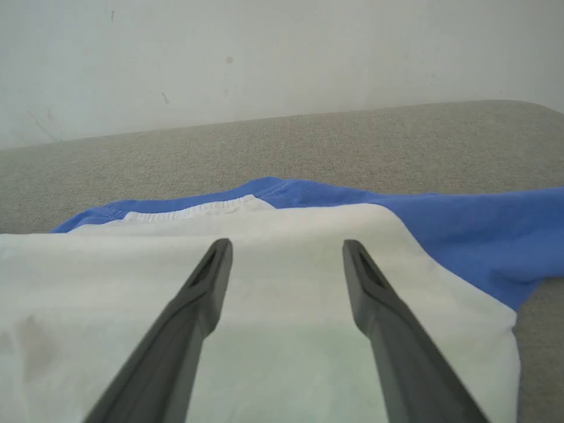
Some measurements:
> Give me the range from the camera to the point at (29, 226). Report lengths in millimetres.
Approx. 248mm.
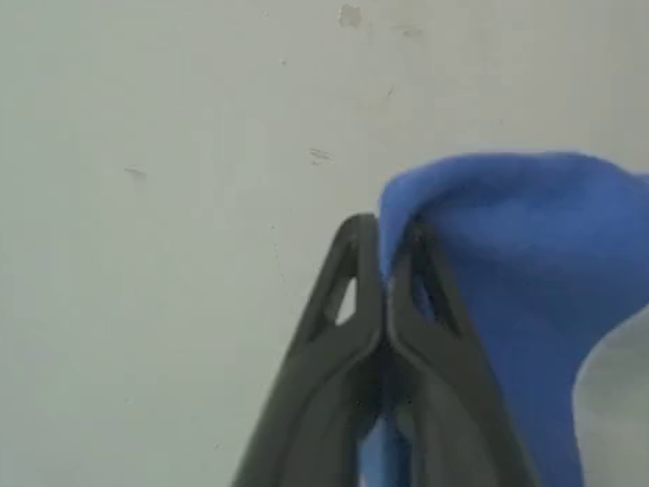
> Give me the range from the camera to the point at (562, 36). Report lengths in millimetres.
Approx. 471mm.
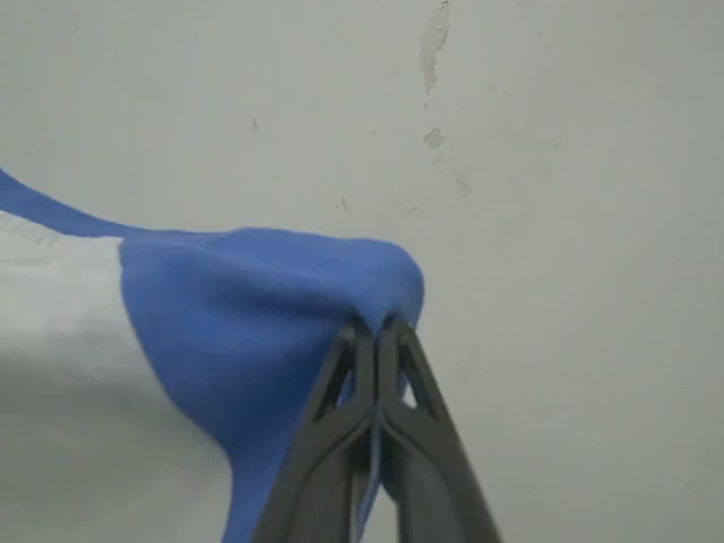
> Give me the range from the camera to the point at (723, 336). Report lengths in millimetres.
Approx. 379mm.
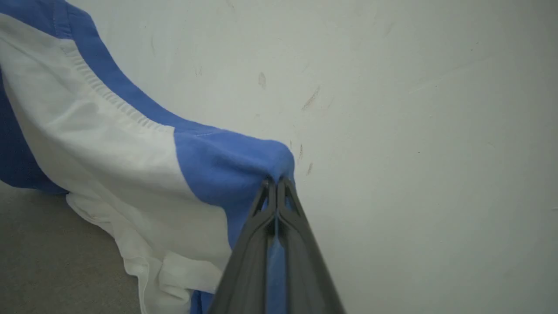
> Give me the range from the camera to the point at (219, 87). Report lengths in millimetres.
Approx. 247mm.
